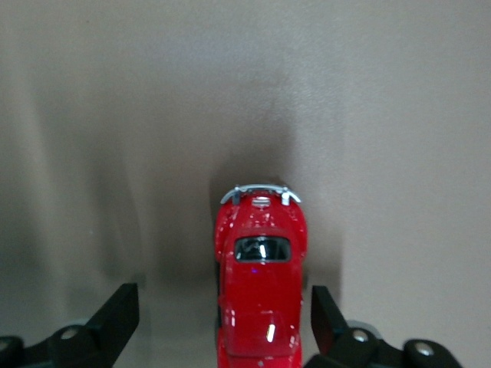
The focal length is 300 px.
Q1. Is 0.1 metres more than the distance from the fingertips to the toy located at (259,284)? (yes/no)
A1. yes

